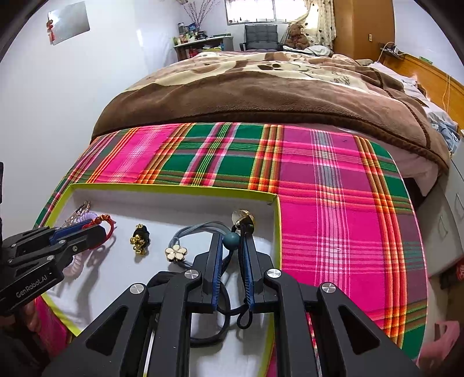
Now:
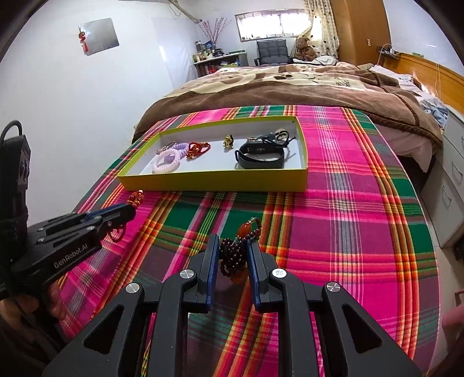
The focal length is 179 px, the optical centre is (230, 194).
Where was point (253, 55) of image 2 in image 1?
[240, 39]
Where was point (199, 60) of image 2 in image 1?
[179, 43]
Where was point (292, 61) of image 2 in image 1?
[282, 48]
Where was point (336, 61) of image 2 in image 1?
[331, 52]
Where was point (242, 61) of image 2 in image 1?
[227, 45]
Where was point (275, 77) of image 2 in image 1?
[259, 67]
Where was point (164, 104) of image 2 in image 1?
[122, 100]
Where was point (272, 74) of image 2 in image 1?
[256, 63]
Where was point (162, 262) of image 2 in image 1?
out of view
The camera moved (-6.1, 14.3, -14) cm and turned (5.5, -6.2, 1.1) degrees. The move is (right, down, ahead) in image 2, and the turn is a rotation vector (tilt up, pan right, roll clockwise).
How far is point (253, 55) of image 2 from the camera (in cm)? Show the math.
Match in image 1: (240, 39)
Lens distortion: too large to triangulate
Depth by eye ≈ 220.1 cm
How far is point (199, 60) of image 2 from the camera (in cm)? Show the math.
Match in image 1: (179, 43)
Lens distortion: too large to triangulate
Depth by eye ≈ 217.5 cm
